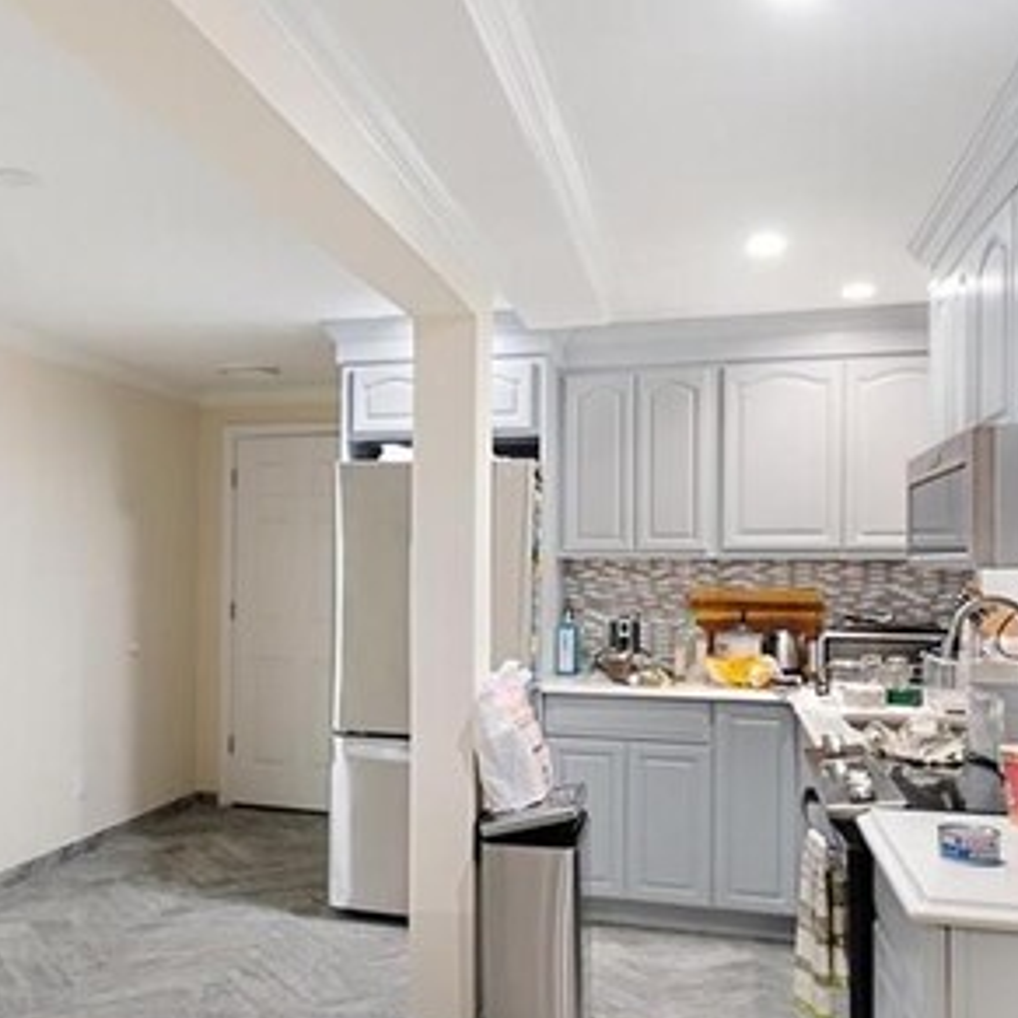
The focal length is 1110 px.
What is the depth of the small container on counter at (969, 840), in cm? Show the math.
Edge pixels: (937, 839), (1002, 847)
Physical size: about 10.3 cm
Size in pixels = sqrt((1002 - 937)^2 + (847 - 839)^2) = 65 px
Depth = focal length * physical size / size in pixels = 1110 * 10.3 / 65 = 175.9 cm
